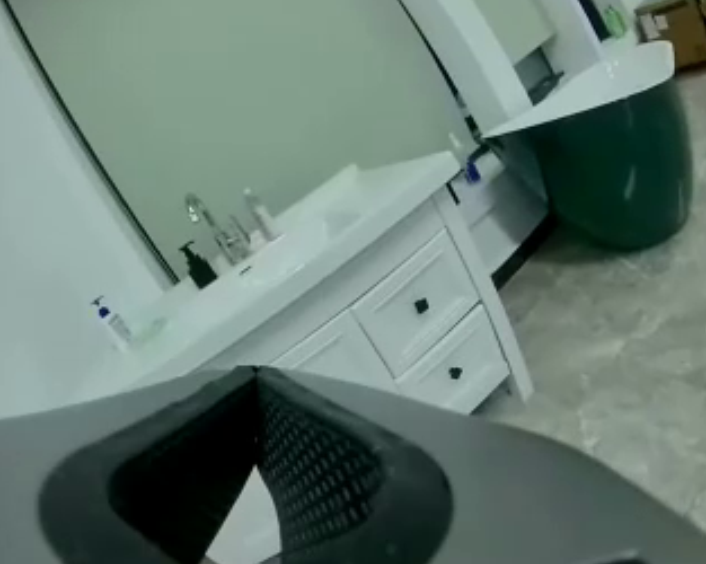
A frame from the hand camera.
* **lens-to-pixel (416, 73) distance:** 134.3 cm
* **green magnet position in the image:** No green magnet visible
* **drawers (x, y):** (416, 305)
